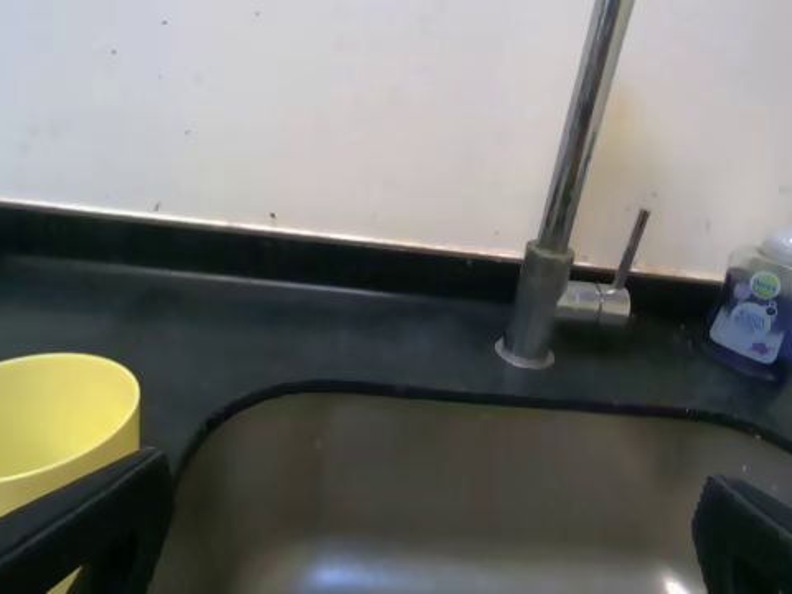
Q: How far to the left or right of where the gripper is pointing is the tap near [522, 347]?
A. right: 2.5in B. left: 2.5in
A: A
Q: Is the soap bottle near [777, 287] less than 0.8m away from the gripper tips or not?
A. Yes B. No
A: A
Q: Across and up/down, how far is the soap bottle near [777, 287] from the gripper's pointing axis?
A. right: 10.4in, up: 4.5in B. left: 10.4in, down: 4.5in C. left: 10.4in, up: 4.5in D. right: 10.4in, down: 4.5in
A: D
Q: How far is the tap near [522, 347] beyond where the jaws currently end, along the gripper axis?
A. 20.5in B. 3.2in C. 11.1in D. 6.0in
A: C
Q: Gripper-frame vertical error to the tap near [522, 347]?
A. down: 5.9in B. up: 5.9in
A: A
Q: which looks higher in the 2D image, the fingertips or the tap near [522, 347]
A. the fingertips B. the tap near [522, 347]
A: B
